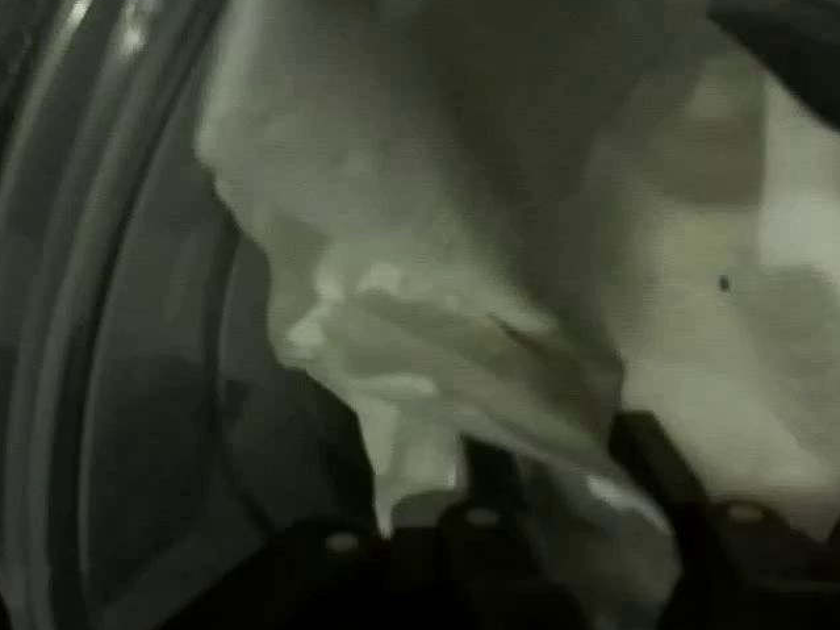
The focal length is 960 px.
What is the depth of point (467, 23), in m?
0.147
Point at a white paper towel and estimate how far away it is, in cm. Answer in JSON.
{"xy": [381, 157], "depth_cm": 14.6}
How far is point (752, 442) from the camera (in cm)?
16.6
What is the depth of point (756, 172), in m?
0.160
